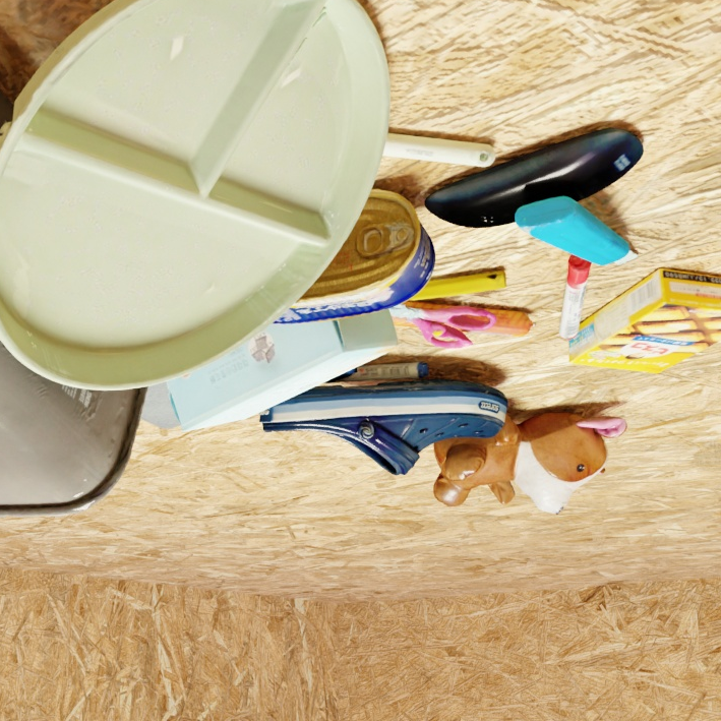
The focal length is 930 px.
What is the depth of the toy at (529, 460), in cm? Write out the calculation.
Edges: (434, 453), (606, 458)
Real size ≈ 19.1 cm
Size in the image = √((606 − 434)² + (458 − 453)²) = 172 px
Depth = focal length × real size ÷ size in the image = 930 × 19.1 ÷ 172 = 103.3 cm
